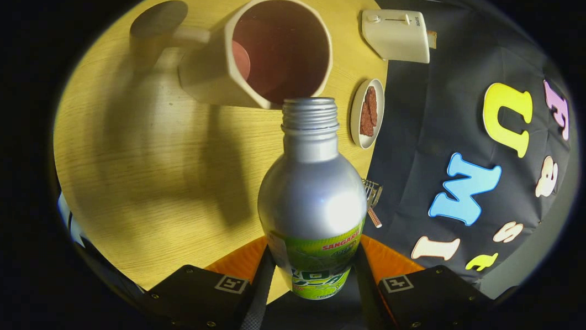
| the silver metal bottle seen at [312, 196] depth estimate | 7.8 cm |
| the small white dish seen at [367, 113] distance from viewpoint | 38.3 cm |
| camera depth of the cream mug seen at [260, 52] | 13.9 cm |
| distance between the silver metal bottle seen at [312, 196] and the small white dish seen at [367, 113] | 37.8 cm |
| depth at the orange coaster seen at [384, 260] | 8.8 cm |
